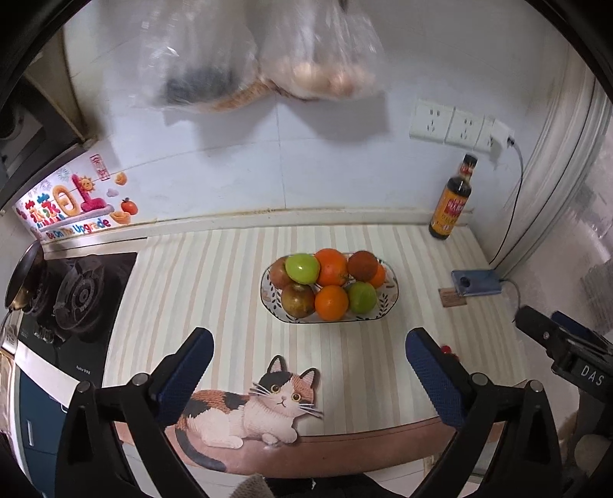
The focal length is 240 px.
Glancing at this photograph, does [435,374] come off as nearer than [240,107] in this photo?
Yes

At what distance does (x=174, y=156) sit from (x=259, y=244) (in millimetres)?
293

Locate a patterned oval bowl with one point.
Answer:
(387, 307)

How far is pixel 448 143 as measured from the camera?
15.94 inches

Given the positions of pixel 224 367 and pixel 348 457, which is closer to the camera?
pixel 348 457

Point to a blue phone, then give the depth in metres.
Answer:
[477,282], 0.475 metres

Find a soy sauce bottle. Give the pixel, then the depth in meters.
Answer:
[452,199], 0.463 meters

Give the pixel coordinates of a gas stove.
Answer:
(77,299)

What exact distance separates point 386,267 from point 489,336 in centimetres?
30.5

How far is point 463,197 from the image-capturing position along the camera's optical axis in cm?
44.4

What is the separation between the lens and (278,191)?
0.52 metres

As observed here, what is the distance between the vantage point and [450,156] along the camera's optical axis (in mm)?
433

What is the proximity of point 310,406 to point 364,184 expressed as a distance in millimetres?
473

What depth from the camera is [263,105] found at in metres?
0.35

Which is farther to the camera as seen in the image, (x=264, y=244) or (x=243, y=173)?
(x=264, y=244)

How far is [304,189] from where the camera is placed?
521mm

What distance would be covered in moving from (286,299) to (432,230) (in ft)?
1.41

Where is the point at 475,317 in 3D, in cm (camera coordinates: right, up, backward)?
(38.2, -13.2, -42.8)

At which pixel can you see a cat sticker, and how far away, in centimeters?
(249, 406), 34.2 centimeters

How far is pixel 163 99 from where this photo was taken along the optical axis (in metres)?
0.21

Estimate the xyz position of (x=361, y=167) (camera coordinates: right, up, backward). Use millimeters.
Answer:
(115, 201, -475)

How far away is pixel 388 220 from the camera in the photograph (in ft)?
1.93
